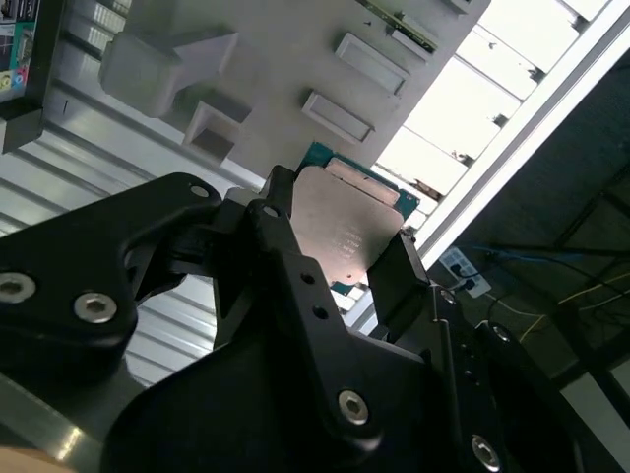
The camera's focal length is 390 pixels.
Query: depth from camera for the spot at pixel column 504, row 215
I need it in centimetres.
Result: Around 123.1 cm
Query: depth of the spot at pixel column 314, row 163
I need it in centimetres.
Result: Around 14.0 cm
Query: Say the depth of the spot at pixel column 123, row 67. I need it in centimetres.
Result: Around 16.8 cm
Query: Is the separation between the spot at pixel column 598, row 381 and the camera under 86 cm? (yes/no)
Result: No
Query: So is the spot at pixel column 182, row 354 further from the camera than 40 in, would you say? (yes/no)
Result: No
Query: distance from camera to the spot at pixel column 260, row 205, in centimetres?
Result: Around 11.3 cm
